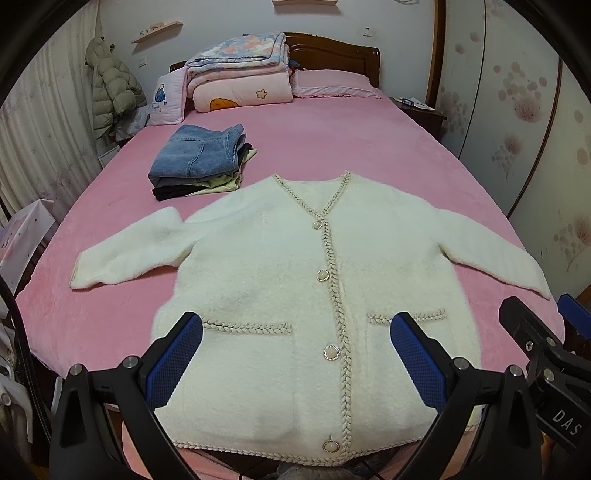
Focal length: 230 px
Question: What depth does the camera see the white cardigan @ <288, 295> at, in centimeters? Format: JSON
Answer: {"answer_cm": 34.8}

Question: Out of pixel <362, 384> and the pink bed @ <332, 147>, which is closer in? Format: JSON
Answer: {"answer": "pixel <362, 384>"}

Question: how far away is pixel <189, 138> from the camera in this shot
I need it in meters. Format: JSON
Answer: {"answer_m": 0.626}

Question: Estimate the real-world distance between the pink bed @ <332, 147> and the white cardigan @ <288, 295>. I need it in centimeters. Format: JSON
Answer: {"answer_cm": 60.1}

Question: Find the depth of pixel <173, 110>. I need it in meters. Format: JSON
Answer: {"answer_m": 1.054}

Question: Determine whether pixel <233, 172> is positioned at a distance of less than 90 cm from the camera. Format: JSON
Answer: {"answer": true}

